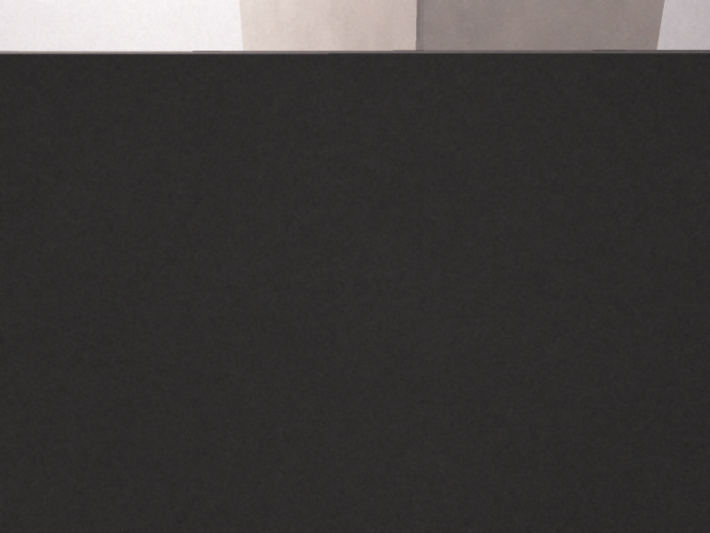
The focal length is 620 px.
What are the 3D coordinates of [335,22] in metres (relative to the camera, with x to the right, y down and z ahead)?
(-0.021, -0.257, 0.649)

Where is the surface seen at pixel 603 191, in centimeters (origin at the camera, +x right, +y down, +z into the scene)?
(8.8, -2.7, 22.0)

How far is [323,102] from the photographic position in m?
0.237

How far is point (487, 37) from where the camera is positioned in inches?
21.28

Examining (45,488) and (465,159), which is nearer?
(465,159)

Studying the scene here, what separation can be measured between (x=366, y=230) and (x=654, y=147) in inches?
4.31

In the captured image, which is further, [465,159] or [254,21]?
[254,21]

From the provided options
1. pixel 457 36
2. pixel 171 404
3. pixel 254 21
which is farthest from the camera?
pixel 254 21

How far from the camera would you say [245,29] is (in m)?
0.924

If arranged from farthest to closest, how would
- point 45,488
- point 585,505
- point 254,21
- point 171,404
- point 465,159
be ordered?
point 254,21 → point 45,488 → point 171,404 → point 585,505 → point 465,159

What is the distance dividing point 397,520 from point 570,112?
0.208 m

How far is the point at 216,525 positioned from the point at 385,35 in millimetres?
429

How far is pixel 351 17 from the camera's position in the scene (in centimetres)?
61.5

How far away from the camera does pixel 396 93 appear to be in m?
0.228

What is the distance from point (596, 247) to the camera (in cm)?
22.7

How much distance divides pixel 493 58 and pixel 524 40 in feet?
1.259

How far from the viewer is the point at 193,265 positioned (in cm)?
28.4

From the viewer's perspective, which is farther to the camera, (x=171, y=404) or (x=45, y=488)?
(x=45, y=488)

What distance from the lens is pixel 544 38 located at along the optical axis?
0.568 m

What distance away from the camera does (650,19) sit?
2.027ft

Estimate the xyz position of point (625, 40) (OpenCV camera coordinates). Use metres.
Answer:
(0.269, -0.225, 0.612)

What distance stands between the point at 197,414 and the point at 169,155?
5.29 inches
